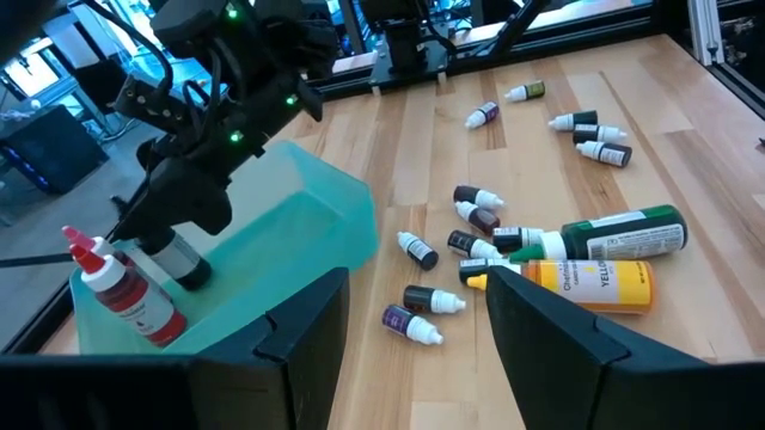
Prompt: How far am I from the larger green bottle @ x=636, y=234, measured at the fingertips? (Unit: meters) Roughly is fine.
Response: 0.23 meters

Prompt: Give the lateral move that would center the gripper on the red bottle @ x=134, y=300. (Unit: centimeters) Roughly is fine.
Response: left: 22 centimeters

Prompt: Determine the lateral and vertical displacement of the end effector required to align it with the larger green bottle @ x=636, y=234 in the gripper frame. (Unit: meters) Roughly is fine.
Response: right: 0.17 meters / down: 0.05 meters

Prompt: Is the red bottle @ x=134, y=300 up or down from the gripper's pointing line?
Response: down

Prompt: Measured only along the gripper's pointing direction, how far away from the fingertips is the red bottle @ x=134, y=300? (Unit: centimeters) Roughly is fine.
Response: 18 centimeters

